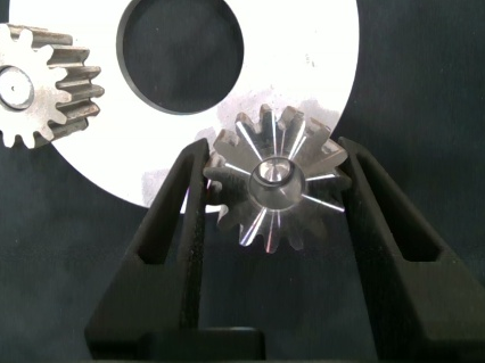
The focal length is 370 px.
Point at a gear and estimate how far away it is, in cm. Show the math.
Position in the image: (31, 89)
Opposite edges: (20, 137), (34, 29)
Apparent size = sqrt((34 - 20)^2 + (137 - 29)^2) = 109 px
Real size: about 3.7 cm
Depth = focal length * real size / apparent size = 370 * 3.7 / 109 = 12.6 cm
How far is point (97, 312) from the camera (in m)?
0.068
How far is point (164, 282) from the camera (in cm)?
7.2
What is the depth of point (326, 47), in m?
0.141
